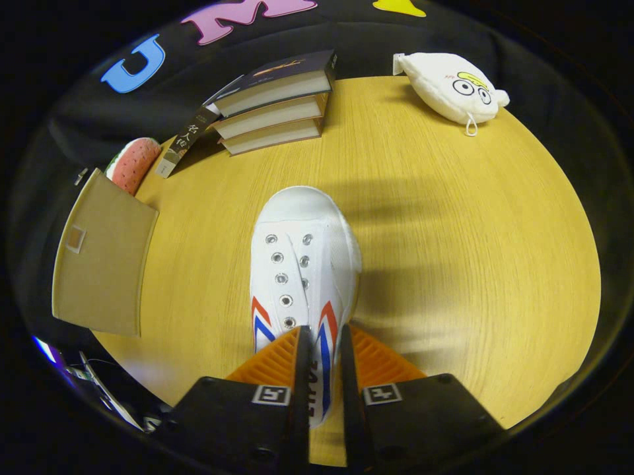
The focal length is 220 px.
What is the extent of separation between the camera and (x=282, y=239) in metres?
0.156

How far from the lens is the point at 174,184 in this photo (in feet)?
1.259

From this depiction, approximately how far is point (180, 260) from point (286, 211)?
0.211m

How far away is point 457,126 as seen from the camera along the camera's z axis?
0.713 feet

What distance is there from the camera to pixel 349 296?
138 millimetres

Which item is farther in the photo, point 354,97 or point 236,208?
point 354,97

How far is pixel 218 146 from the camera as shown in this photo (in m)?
0.386

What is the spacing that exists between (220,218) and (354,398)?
277 mm

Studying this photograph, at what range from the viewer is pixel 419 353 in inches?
5.14

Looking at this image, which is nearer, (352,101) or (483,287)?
(483,287)

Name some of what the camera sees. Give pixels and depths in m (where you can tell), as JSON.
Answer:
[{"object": "white plush toy", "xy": [453, 85]}, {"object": "white canvas shoe", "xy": [302, 256], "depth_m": 0.148}, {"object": "pink watermelon-like cushion", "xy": [133, 161]}, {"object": "round wooden table", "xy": [460, 264], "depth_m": 0.150}, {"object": "tan storage box", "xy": [101, 254]}]

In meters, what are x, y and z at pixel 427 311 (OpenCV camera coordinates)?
(0.086, 0.066, 0.145)

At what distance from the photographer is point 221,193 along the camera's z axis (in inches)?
11.79

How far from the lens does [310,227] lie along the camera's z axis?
154 millimetres

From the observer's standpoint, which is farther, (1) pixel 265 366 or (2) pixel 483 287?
(2) pixel 483 287

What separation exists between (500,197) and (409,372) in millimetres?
204

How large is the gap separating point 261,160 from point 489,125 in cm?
35.8

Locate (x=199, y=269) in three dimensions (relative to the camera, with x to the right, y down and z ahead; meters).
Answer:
(-0.151, 0.045, 0.247)
